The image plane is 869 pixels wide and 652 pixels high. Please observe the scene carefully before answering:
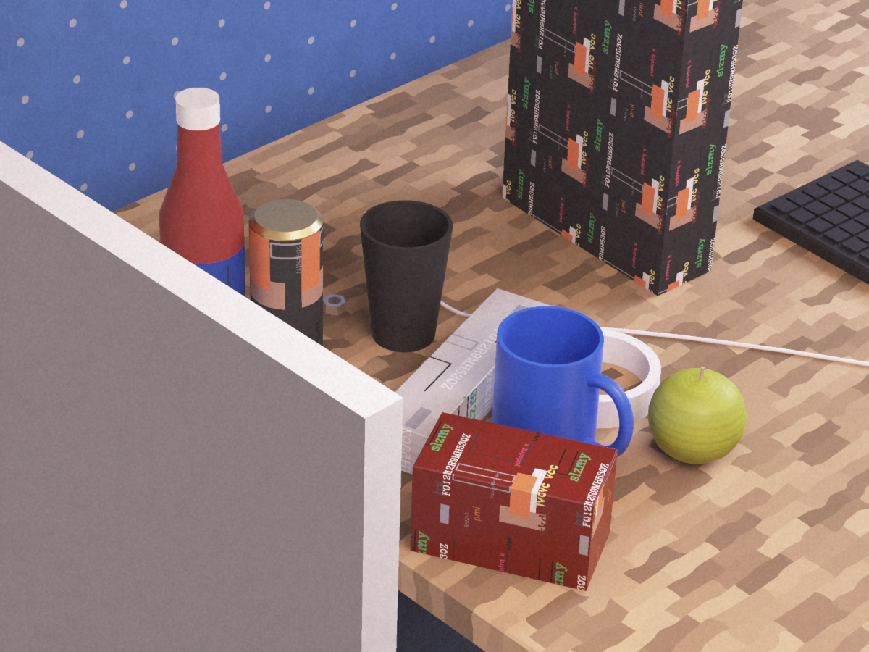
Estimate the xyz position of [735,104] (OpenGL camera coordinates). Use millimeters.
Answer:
(272, 200, -2056)

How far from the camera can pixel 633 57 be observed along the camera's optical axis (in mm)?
1716

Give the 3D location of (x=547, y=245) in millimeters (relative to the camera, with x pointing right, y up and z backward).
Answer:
(92, 66, -1851)

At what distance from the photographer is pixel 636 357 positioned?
1.697 metres

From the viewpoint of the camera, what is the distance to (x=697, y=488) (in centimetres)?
159.4

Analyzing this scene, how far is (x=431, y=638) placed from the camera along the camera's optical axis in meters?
2.665

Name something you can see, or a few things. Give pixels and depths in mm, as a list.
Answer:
- box (513, 500): 1477 mm
- nut (334, 304): 1755 mm

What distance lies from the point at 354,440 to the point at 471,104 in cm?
118.9

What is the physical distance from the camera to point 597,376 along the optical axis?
155.4cm

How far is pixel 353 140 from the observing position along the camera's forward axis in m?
1.983

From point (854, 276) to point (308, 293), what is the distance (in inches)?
18.41

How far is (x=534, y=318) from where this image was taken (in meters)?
1.601

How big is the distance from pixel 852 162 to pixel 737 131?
117mm

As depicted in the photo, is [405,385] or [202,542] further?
[405,385]

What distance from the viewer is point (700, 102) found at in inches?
67.44

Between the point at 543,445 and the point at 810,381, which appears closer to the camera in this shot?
the point at 543,445

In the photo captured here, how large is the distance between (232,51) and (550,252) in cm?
45.9

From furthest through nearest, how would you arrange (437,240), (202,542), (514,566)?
(437,240) → (514,566) → (202,542)
